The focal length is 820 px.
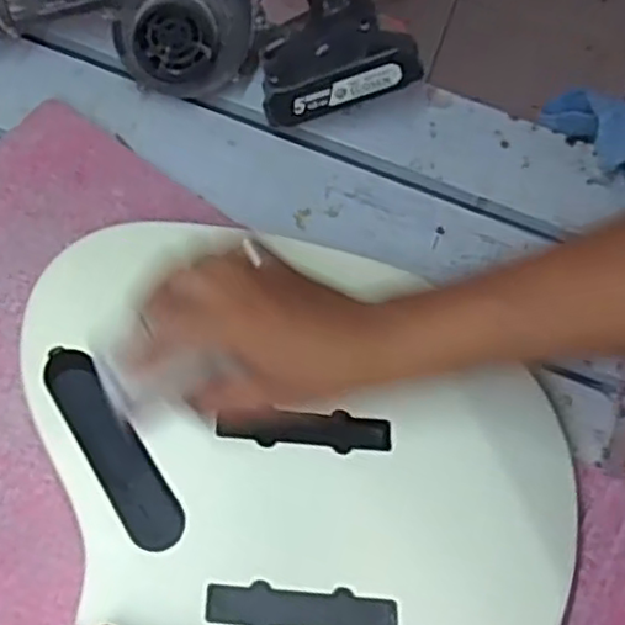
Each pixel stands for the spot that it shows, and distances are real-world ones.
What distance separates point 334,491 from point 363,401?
0.06 m

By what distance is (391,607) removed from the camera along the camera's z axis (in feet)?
1.53

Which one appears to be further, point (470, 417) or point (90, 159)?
point (90, 159)

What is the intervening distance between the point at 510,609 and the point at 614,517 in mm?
110

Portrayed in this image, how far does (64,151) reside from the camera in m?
0.58

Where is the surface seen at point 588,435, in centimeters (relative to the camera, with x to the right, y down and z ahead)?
(18.1, 8.2, 58.8)

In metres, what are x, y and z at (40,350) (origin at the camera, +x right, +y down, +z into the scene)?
(-0.166, 0.024, 0.481)

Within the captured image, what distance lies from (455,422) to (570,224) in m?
0.23

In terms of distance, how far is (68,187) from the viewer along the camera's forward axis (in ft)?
1.89

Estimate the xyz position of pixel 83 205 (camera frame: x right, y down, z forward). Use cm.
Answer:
(-16.7, -7.8, 57.4)

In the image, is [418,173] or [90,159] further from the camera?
[418,173]

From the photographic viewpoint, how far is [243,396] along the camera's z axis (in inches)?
19.39

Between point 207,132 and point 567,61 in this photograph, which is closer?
point 207,132

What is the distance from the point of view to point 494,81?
1866 millimetres

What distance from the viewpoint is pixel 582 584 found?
0.53m

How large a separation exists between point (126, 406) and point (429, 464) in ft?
0.60

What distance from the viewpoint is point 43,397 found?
0.47 meters

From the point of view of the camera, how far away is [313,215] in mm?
625

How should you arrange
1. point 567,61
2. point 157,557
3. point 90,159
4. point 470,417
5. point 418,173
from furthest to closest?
point 567,61, point 418,173, point 90,159, point 470,417, point 157,557

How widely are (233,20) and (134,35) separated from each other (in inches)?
2.80

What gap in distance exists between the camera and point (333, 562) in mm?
470

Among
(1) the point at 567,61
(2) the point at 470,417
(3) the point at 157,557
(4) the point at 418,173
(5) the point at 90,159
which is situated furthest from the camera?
(1) the point at 567,61

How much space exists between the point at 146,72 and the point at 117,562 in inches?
13.38
